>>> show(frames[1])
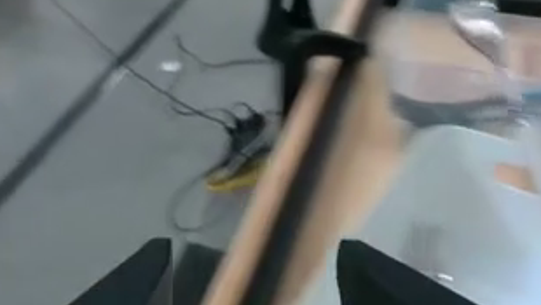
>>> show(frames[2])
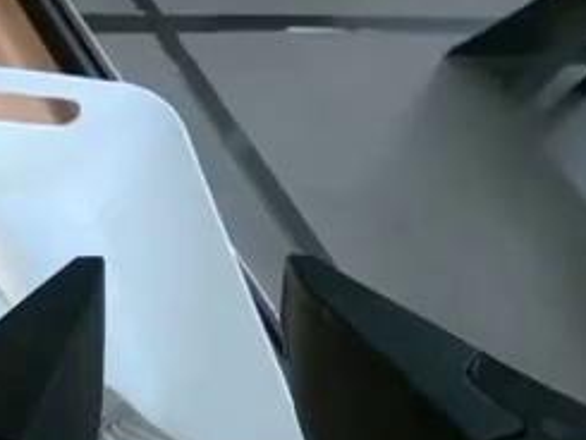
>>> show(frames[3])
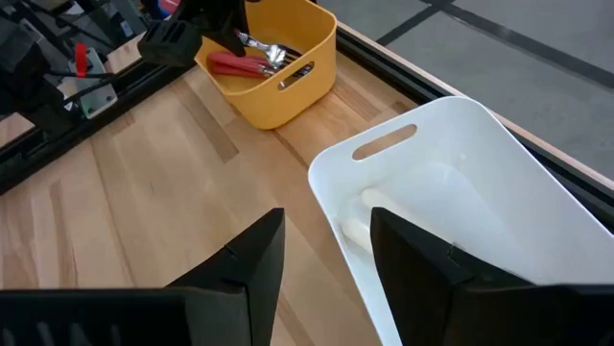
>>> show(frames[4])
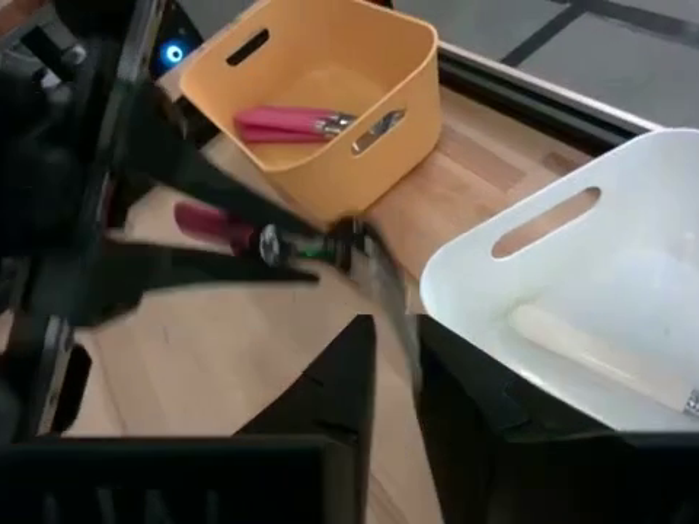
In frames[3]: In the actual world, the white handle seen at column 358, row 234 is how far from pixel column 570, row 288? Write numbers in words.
twenty-four centimetres
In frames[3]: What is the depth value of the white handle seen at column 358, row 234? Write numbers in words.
twenty-seven centimetres
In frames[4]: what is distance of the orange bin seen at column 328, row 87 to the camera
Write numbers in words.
forty-four centimetres
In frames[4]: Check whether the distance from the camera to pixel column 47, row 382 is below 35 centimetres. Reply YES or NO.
YES
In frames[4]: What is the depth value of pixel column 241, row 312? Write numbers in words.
thirty-four centimetres
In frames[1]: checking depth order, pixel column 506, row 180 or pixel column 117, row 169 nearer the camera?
pixel column 506, row 180
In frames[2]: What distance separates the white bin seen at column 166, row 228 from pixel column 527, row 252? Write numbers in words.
two hundred nine centimetres
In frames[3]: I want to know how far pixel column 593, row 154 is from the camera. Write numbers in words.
one hundred seven centimetres
